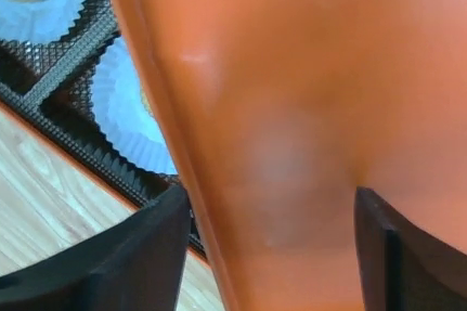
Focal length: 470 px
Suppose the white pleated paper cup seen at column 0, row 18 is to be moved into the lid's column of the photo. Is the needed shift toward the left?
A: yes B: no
B
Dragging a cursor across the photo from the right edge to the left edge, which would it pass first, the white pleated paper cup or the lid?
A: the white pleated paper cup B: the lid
B
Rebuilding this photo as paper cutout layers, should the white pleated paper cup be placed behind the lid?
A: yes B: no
A
